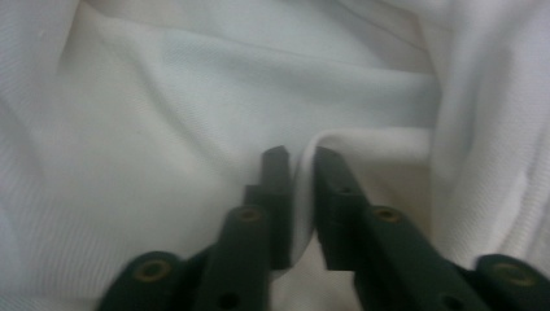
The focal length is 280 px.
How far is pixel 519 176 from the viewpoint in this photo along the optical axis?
0.08 meters

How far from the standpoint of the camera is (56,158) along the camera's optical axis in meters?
0.10

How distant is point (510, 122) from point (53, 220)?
149mm

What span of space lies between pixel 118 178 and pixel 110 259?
0.03 meters

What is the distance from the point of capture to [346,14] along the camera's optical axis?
12.8 cm

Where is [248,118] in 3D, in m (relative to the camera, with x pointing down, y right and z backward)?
(-0.015, -0.011, -0.115)

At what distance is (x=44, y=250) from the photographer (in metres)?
0.09

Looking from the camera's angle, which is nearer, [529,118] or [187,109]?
[529,118]

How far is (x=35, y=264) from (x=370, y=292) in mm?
105

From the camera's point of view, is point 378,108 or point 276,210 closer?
point 276,210

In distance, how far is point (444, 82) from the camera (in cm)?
10.1

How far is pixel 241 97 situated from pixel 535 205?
102 mm

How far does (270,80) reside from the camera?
11.5 centimetres

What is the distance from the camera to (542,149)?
3.10 inches

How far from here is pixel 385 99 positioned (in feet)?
0.37

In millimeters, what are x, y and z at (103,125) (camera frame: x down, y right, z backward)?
(-12, -68, -112)

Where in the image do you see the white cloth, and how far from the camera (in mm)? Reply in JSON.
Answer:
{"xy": [301, 175], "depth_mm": 91}

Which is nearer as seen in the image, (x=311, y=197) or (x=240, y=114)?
(x=311, y=197)
